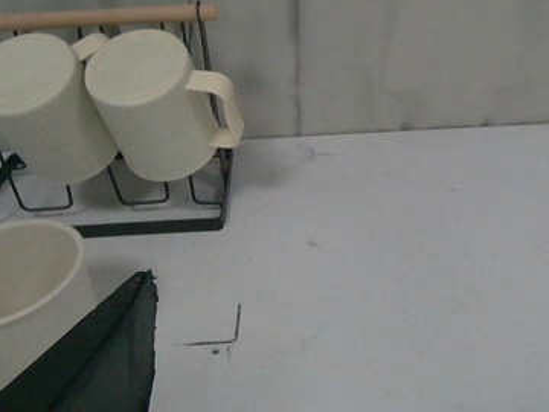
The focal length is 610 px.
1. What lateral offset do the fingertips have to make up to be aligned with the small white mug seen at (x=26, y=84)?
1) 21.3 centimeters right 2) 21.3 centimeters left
2
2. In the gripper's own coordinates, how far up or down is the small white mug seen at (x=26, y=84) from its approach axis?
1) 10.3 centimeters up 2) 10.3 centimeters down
2
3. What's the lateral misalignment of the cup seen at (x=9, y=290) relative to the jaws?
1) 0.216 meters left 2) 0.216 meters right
1
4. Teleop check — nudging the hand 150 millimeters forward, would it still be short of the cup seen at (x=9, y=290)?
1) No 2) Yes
2
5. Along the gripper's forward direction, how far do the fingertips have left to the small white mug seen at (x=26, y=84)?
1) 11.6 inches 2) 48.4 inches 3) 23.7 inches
1
